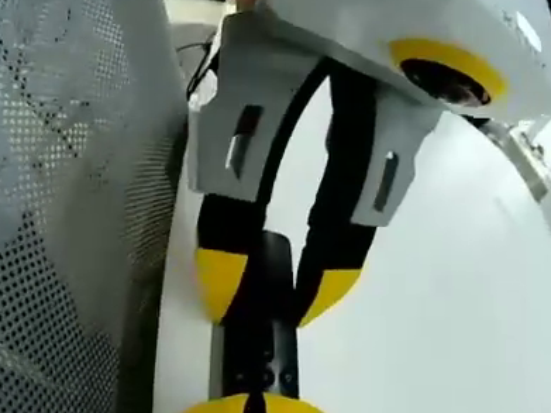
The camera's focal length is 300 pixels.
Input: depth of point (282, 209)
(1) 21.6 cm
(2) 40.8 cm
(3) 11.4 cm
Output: 1
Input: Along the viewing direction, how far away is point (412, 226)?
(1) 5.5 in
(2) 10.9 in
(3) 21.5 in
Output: 2
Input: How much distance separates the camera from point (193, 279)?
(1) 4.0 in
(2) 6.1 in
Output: 2
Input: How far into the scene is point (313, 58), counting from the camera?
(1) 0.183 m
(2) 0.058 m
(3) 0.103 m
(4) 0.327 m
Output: 3
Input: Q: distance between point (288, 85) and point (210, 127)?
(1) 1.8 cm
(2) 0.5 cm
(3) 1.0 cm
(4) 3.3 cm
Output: 4
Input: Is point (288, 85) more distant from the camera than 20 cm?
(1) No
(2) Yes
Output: 1
